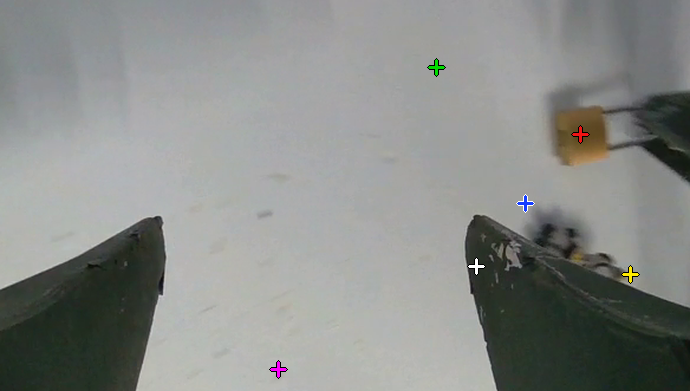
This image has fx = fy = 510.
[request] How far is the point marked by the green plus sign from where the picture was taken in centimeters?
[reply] 24.4
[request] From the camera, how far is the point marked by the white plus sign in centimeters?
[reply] 14.2
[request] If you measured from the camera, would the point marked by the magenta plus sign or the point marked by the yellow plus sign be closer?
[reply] point marked by the magenta plus sign
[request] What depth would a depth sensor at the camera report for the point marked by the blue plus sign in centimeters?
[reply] 27.8
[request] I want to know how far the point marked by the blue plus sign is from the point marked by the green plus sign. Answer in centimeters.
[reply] 9.1
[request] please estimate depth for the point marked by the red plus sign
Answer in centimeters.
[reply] 28.4
